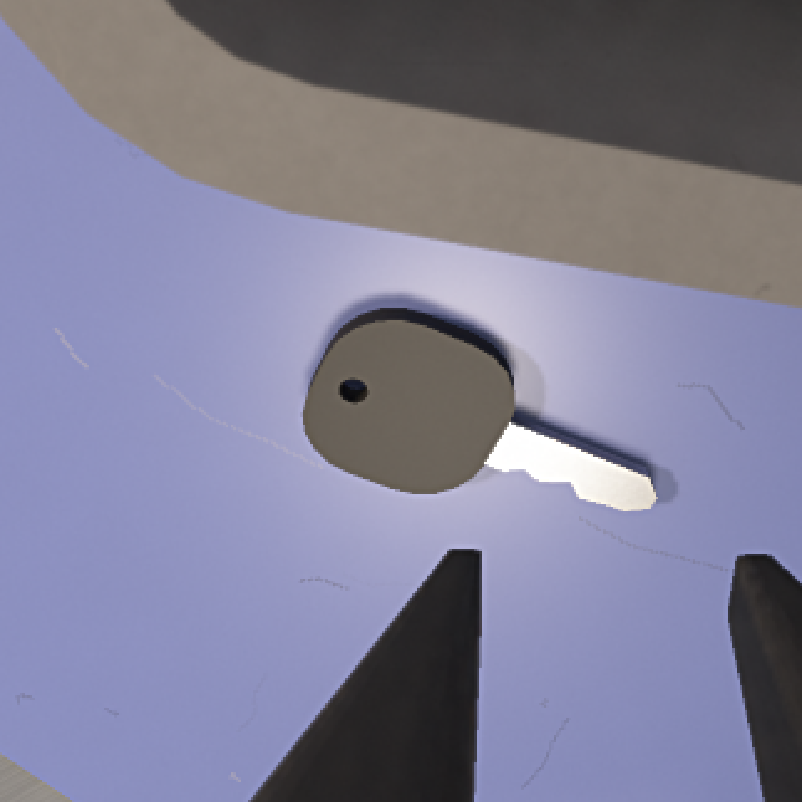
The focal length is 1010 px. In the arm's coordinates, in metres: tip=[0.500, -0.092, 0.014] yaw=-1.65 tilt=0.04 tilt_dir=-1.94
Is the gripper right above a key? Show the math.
Key: at (443, 415)
Spot straight below the gripper: (571, 347)
Gap right in the image ≈ -0.017 m
Gap up in the image ≈ -0.008 m
Image right, in the arm's axes = (cos(yaw), sin(yaw)) = (cos(-1.65), sin(-1.65)) = (-0.079, -0.997)
Image up, in the arm's axes = (-sin(yaw), cos(yaw)) = (0.997, -0.079)
Move = gap right * image right + gap up * image up = -0.017 * (-0.079, -0.997) + (-0.008) * (0.997, -0.079) = (-0.007, 0.018) m
New position = tip + move = (0.500, -0.092) + (-0.007, 0.018) = (0.493, -0.074) m
Distance to move = sqrt((-0.007)^2 + 0.018^2) = 0.019 m
Lined up (within 0.02 m)? 0.019 < 0.02, so yes
